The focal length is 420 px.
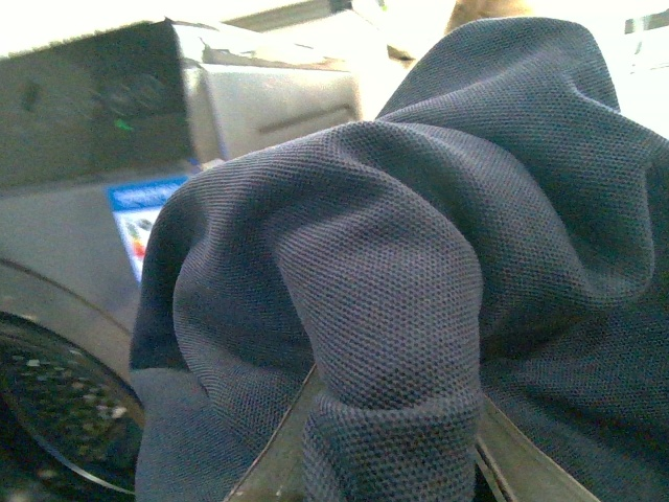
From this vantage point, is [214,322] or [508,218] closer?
[508,218]

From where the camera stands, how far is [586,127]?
0.079 m

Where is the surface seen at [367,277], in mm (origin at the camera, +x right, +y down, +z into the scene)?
(5, 3, 63)

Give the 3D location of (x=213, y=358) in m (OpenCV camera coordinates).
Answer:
(-0.030, 0.025, 0.102)

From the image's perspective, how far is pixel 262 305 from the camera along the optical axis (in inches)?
3.62

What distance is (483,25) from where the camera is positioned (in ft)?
0.332

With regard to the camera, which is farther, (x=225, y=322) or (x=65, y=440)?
(x=65, y=440)

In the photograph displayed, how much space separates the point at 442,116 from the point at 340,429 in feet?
0.217

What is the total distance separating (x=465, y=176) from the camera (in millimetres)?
72

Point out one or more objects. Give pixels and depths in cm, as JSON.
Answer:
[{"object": "navy garment", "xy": [397, 263], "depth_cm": 6.4}]

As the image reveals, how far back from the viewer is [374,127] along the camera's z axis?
7.4cm

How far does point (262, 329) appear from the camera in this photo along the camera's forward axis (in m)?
0.096

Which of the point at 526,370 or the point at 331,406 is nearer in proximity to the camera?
the point at 331,406

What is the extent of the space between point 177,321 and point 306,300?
0.053 metres

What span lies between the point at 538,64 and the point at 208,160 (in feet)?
0.751

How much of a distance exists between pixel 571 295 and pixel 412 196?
0.036m

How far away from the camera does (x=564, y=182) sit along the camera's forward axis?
3.12 inches

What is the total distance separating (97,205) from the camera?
29.3cm
